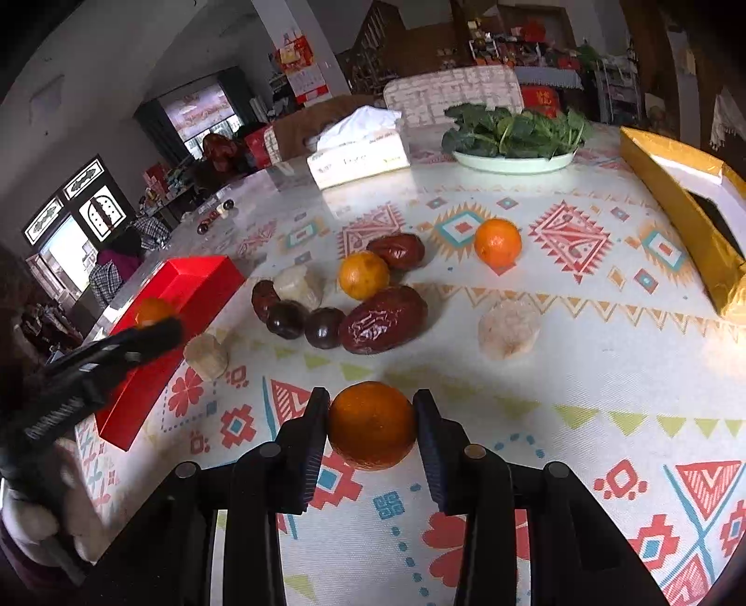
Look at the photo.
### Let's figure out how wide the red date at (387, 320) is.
Probably around 30 millimeters.

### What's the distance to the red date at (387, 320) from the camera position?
Close to 148 millimeters.

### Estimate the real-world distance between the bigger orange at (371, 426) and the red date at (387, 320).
I get 63 millimeters.

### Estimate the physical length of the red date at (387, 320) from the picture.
That's around 51 millimeters.

